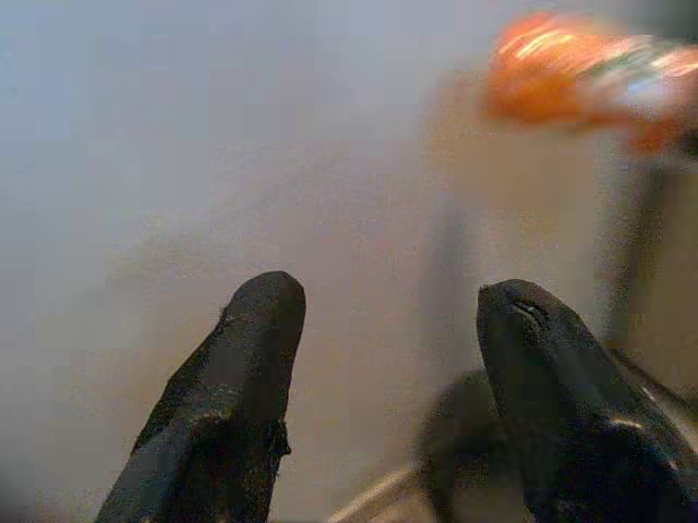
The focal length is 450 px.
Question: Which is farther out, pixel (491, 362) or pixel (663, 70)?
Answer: pixel (663, 70)

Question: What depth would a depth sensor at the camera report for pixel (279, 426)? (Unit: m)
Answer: 0.080 m

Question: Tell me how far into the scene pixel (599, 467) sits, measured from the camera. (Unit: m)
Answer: 0.060 m

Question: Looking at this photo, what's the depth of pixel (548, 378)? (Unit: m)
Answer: 0.068 m

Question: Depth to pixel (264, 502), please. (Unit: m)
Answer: 0.073 m

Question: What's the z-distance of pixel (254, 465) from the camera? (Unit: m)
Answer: 0.069 m

